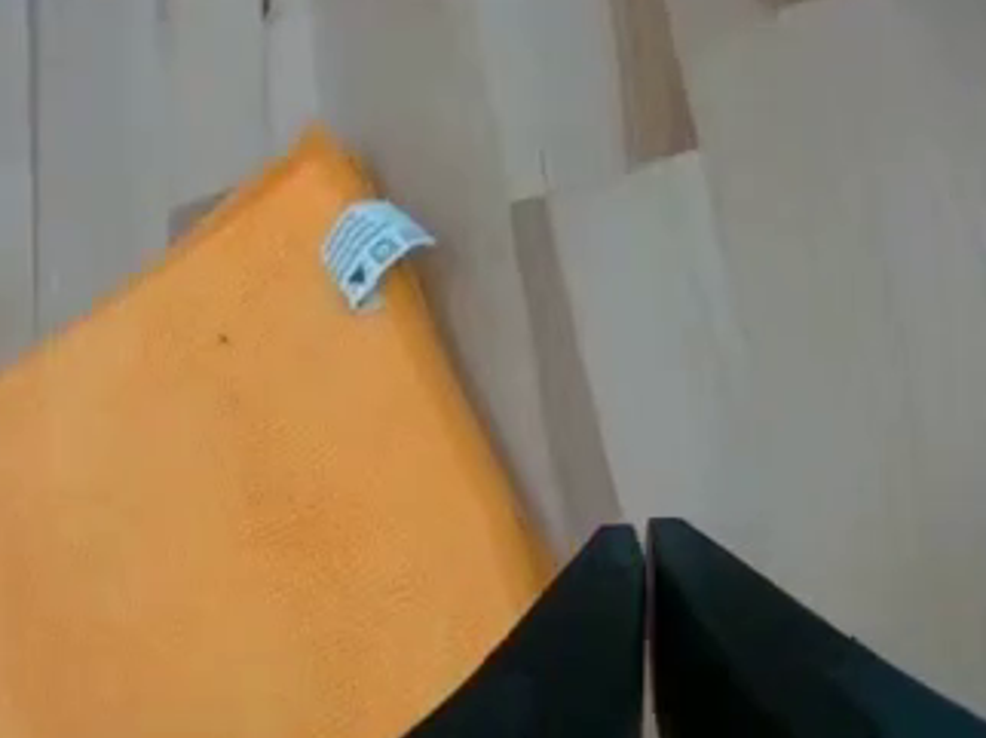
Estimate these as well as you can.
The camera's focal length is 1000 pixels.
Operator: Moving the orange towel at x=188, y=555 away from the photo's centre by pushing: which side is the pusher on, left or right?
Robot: Right.
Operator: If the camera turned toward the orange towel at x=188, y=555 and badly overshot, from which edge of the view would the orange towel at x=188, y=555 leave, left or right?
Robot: Right.
